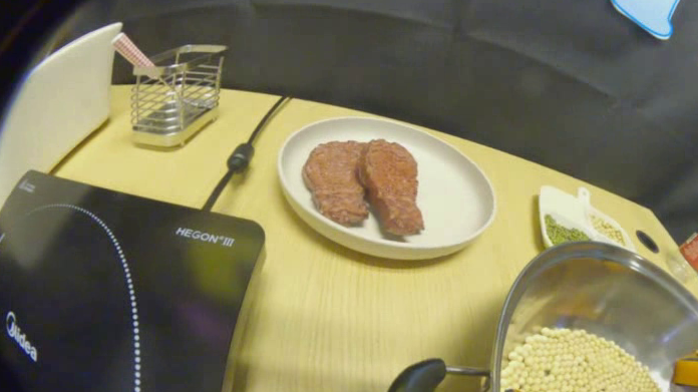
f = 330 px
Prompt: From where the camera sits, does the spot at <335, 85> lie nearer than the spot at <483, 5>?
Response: No

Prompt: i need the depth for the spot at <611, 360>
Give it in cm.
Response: 16.1

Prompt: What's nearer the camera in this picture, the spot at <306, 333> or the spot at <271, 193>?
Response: spot at <306, 333>

